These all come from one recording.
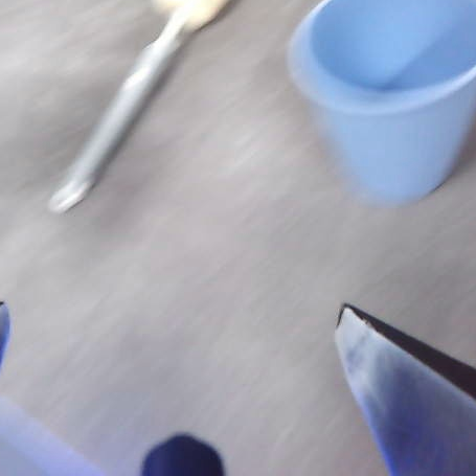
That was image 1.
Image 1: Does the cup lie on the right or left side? right
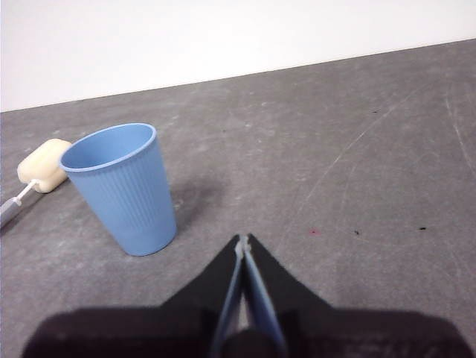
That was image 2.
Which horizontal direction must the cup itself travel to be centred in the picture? right
